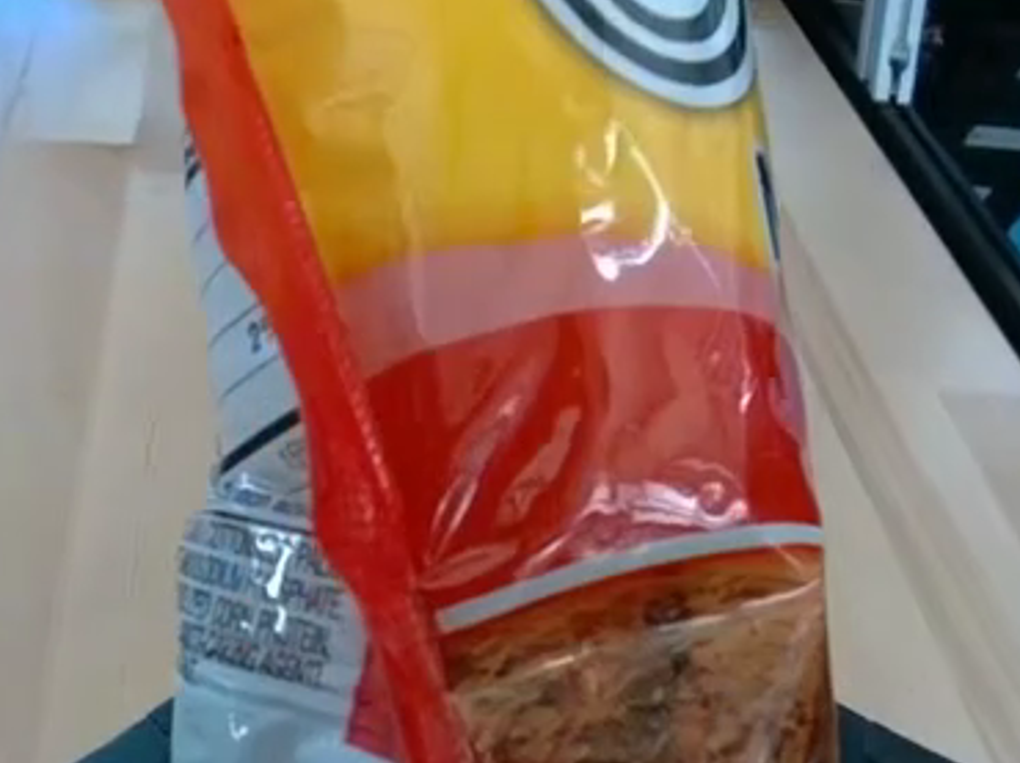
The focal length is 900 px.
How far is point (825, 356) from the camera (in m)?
0.31
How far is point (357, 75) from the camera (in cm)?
5.7
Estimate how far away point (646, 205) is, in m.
0.06
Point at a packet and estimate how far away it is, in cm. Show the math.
Pixel: (483, 136)
Endpoints: (310, 500), (802, 433)
Apparent size = sqrt((802 - 310)**2 + (500 - 433)**2) = 497 px
Physical size ~ 3.5 cm
Depth = focal length * physical size / apparent size = 900 * 3.5 / 497 = 6.3 cm
